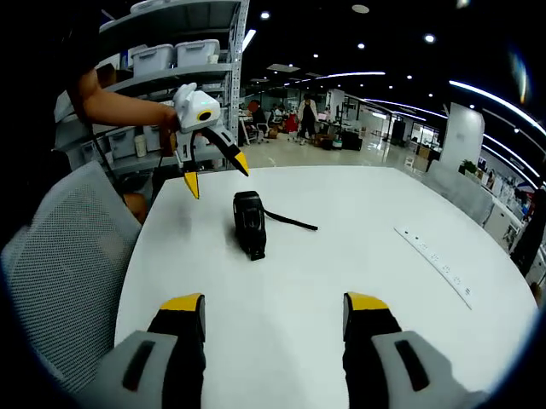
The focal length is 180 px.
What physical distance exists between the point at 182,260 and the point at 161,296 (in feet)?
0.262

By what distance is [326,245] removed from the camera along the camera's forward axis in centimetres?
32.8

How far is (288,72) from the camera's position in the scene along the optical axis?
4.630 m

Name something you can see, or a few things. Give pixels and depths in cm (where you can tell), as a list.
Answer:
- mesh chair (64, 264)
- tape measure (248, 223): 27.8 cm

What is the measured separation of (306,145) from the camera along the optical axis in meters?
4.572

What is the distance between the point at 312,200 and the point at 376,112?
20.897ft

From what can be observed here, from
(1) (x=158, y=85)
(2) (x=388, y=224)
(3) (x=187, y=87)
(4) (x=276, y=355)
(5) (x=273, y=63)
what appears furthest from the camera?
(5) (x=273, y=63)

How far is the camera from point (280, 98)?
16.660 ft

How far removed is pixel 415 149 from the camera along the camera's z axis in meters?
4.004

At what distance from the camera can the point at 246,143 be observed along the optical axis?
4.141 metres

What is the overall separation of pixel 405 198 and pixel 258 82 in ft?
20.003

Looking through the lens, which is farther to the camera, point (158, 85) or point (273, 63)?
point (273, 63)

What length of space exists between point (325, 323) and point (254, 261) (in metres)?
0.150

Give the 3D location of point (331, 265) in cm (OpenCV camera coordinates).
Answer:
(9.6, 9.3, 28.7)

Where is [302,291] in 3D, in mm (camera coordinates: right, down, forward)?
(39, 117, 240)

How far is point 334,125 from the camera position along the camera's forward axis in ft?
14.609

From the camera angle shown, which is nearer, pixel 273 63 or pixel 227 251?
pixel 227 251

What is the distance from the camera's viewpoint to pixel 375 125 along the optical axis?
4652mm
